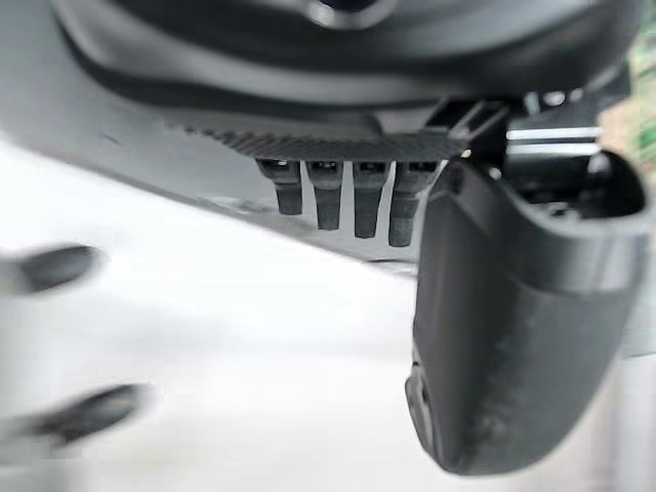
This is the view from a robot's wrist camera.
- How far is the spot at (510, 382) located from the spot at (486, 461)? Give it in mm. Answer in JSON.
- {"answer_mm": 28}
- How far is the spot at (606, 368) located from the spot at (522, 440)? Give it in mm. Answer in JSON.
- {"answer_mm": 24}
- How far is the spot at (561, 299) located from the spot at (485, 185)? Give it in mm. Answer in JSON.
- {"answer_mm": 25}
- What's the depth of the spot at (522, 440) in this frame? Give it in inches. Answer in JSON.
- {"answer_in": 2.7}
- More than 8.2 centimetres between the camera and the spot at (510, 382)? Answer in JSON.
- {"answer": false}
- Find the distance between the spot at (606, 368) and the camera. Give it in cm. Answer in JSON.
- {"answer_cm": 6.4}
